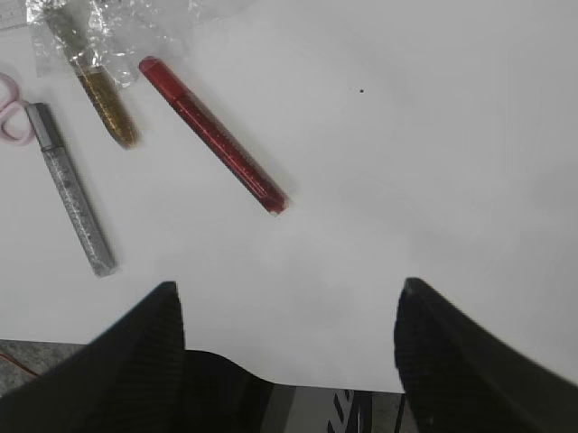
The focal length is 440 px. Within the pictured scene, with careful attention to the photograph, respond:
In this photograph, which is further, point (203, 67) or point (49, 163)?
point (49, 163)

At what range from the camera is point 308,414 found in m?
0.739

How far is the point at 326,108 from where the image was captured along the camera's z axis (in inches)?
10.86

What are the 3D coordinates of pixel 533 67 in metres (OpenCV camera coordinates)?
(0.134, -0.074, 0.248)

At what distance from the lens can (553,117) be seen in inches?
9.92

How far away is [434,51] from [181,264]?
220mm

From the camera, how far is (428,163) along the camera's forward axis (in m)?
0.272

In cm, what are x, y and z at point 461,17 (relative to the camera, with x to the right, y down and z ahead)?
(9.5, -10.1, 24.9)

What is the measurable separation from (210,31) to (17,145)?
0.555ft

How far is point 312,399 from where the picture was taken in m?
0.769

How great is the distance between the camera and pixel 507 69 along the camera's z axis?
0.250 meters

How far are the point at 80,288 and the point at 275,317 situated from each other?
0.156m

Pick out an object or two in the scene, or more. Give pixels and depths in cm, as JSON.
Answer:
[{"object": "red glue stick", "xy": [212, 135], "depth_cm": 28.2}]

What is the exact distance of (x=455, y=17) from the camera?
0.249 meters

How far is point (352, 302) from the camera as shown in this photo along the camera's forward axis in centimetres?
30.5

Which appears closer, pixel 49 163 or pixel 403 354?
pixel 403 354

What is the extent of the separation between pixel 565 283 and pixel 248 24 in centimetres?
25.0

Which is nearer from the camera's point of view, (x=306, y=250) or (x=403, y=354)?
(x=403, y=354)
